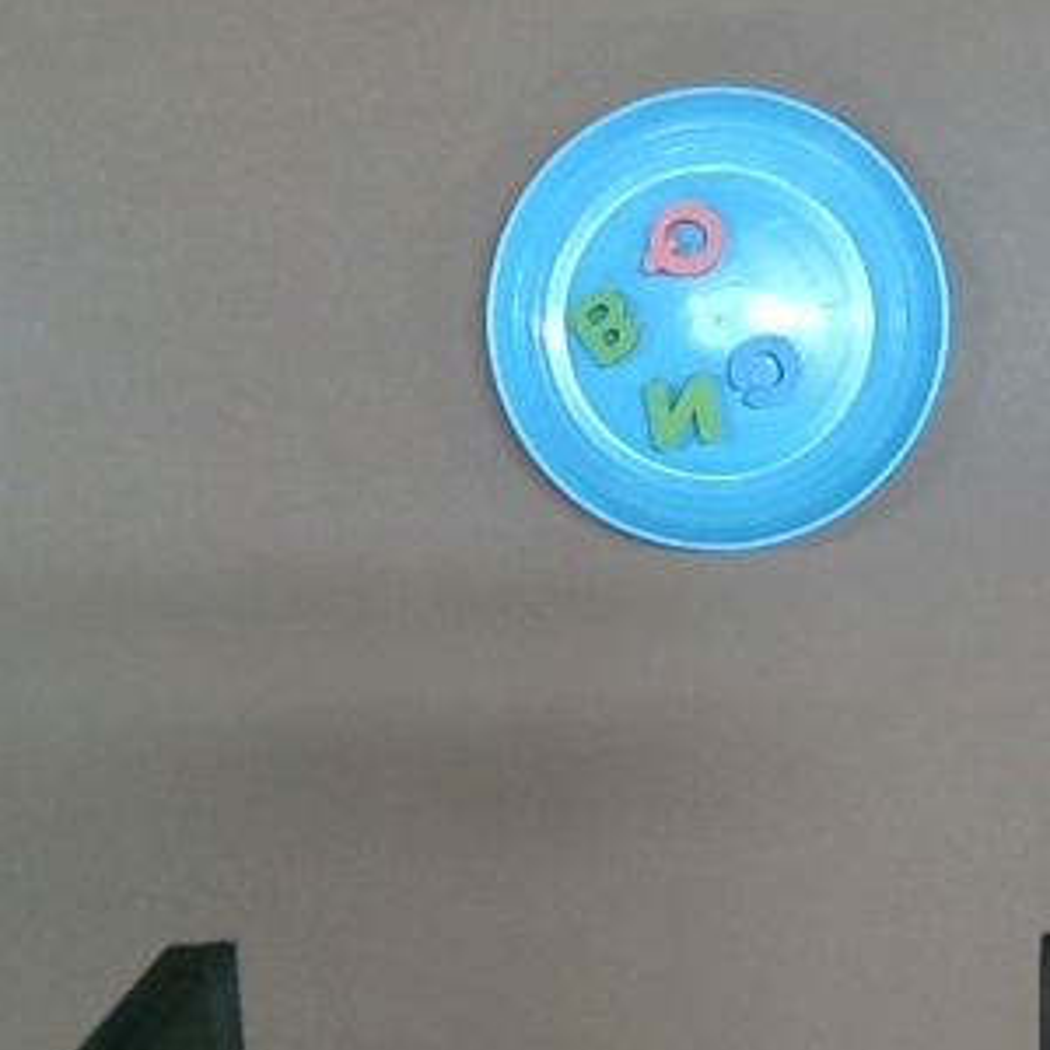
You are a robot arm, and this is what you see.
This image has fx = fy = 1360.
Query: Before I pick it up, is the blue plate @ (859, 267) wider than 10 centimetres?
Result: yes
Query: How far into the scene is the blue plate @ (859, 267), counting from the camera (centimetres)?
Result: I'd estimate 59.4 centimetres.
